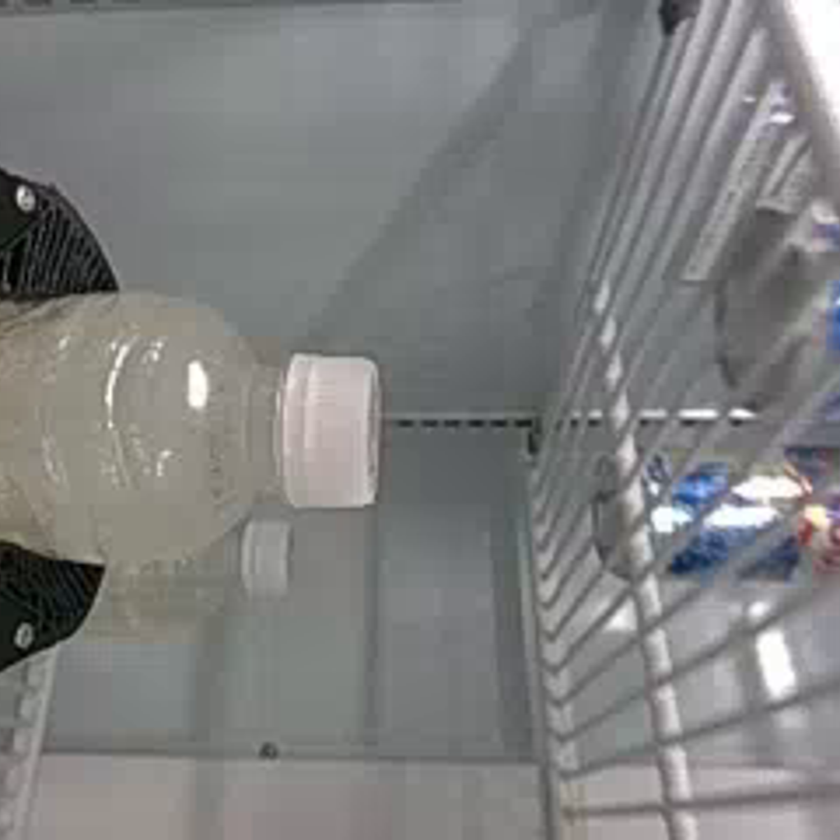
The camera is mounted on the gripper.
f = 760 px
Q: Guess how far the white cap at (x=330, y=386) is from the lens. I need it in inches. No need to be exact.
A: Roughly 6 in.
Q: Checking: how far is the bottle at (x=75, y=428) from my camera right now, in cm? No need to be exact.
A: Roughly 14 cm from the viewpoint.
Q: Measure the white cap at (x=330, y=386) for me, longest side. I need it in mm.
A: That's around 29 mm.
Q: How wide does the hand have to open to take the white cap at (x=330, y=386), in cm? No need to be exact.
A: 2 cm
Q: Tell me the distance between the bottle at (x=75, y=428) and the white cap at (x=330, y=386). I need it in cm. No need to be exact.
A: 5 cm
